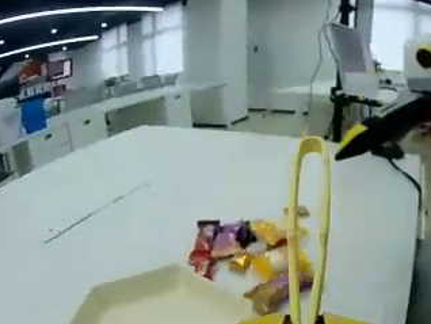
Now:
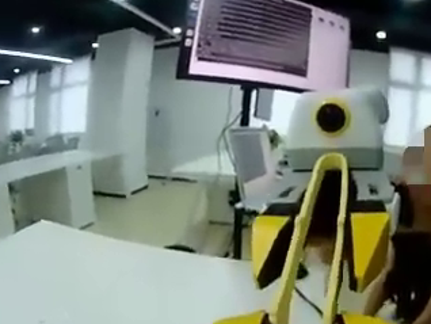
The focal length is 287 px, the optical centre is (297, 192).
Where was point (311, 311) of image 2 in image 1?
[406, 182]
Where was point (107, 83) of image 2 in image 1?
[202, 23]
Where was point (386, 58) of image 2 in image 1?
out of view
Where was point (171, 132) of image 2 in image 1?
[271, 65]
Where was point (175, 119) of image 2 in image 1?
[275, 54]
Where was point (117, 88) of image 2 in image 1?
[213, 26]
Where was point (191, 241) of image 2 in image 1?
hidden
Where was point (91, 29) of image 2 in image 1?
out of view
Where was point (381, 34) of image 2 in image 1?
out of view
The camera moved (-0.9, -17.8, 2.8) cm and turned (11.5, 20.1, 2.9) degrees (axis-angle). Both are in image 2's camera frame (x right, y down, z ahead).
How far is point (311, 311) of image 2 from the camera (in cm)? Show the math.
Same point in image 1: (406, 182)
Lens distortion: too large to triangulate
Estimated depth ≈ 63.3 cm
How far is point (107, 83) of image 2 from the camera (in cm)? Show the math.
Same point in image 1: (202, 23)
Lens distortion: too large to triangulate
Estimated depth ≈ 345.3 cm
